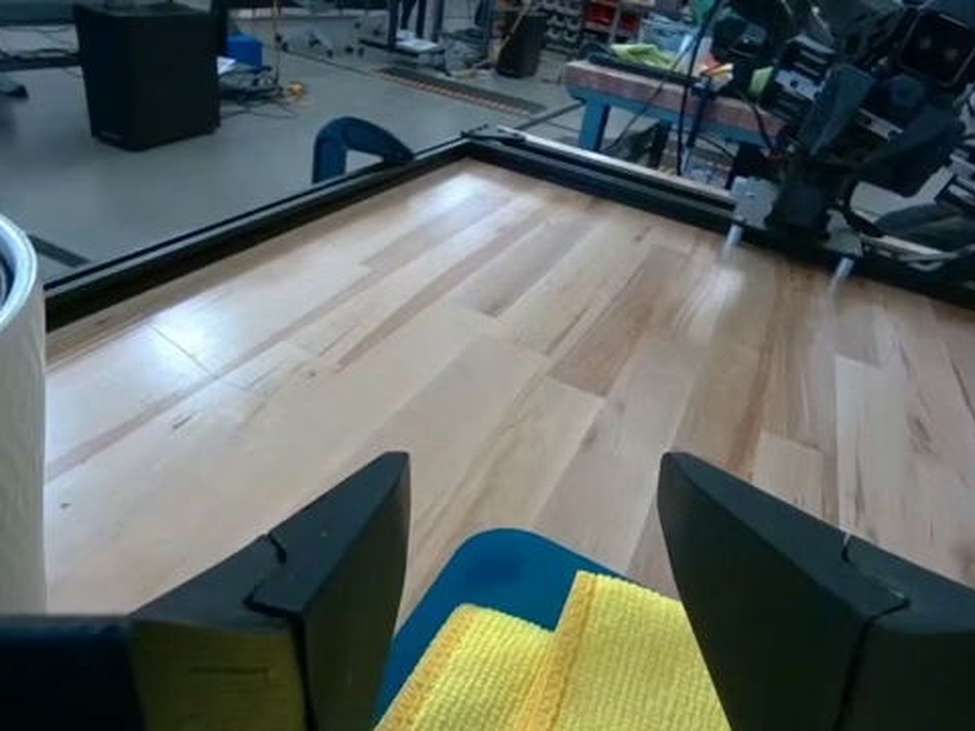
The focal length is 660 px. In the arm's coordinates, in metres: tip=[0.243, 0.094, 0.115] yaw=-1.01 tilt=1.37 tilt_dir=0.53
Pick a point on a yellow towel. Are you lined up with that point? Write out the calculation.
Yellow towel: at (610, 677)
Spot straight below the gripper: below the picture
Offset right in the picture ≈ 0.030 m
Offset up in the picture ≈ 0.011 m
Picture right, in the arm's axes = (cos(yaw), sin(yaw)) = (cos(-1.01), sin(-1.01)) = (0.532, -0.847)
Picture up, in the arm's axes = (-sin(yaw), cos(yaw)) = (0.847, 0.532)
Move = offset right * picture right + offset up * picture up = 0.030 * (0.532, -0.847) + 0.011 * (0.847, 0.532) = (0.025, -0.020) m
Target = tip + move = (0.243, 0.094) + (0.025, -0.020) = (0.268, 0.074) m
Distance to move = sqrt(0.025^2 + (-0.020)^2) = 0.032 m
Lined up (within 0.02 m)? 0.032 >= 0.02, so no
